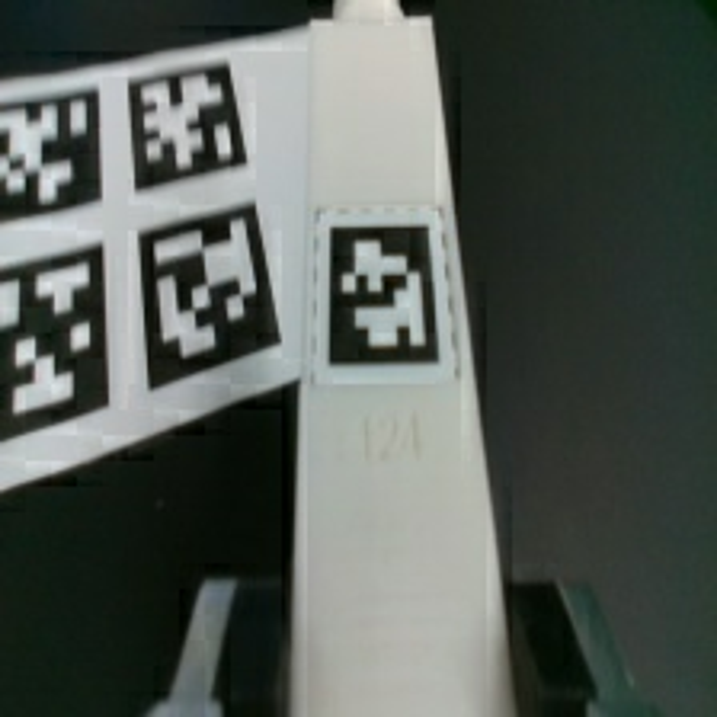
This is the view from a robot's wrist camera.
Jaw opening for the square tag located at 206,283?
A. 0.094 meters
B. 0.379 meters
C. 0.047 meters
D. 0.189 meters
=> C
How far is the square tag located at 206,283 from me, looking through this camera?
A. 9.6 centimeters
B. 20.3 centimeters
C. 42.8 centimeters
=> B
